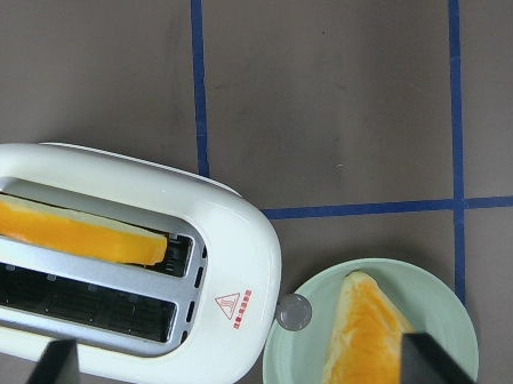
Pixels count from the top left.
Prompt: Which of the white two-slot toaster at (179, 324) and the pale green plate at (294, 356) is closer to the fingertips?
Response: the white two-slot toaster

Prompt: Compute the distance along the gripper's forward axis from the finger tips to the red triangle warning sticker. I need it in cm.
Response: 16.3cm

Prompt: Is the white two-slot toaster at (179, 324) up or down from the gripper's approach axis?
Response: down

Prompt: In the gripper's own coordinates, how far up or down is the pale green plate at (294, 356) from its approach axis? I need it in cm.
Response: down by 16.7cm

